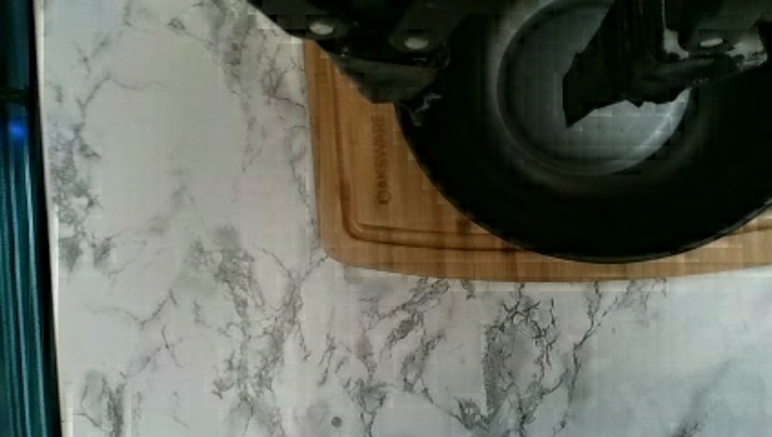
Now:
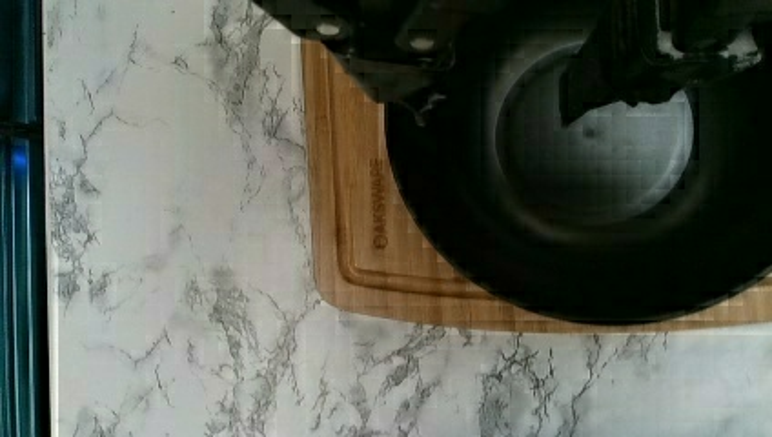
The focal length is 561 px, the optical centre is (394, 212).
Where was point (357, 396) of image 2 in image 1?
[363, 350]
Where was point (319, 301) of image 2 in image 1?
[324, 258]
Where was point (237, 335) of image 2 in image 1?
[243, 294]
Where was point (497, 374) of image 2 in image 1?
[500, 325]
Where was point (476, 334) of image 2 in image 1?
[478, 286]
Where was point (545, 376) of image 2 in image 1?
[547, 325]
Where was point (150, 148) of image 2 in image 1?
[149, 111]
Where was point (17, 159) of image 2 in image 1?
[14, 130]
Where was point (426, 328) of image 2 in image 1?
[430, 282]
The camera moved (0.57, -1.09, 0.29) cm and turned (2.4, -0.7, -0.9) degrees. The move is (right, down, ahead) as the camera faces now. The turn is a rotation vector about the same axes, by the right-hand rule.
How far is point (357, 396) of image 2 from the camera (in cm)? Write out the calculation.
Same point in image 1: (363, 350)
Lens distortion: small
With the camera's turn undone = (363, 350) rotated by (-2.4, 0.7, 0.9) degrees = (367, 375)
Parallax in y = 375 − 396 = -21 px
Pixels from centre = 375 − 212 = 163 px
Depth = (focal length × move down − pixels from centre × move ahead) ÷ parallax = (561 × (-1.09) − 163 × 0.29) ÷ (-21) = (-611.49 − 47.27) ÷ (-21) = -658.76 ÷ (-21) = 31.4 cm
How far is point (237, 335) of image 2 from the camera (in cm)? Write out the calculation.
Same point in image 1: (243, 294)
Lens distortion: small
With the camera's turn undone = (243, 294) rotated by (-2.4, 0.7, 0.9) degrees = (248, 316)
Parallax in y = 316 − 335 = -19 px
Pixels from centre = 316 − 212 = 104 px
Depth = (focal length × move down − pixels from centre × move ahead) ÷ parallax = (561 × (-1.09) − 104 × 0.29) ÷ (-19) = (-611.49 − 30.16) ÷ (-19) = -641.65 ÷ (-19) = 33.8 cm
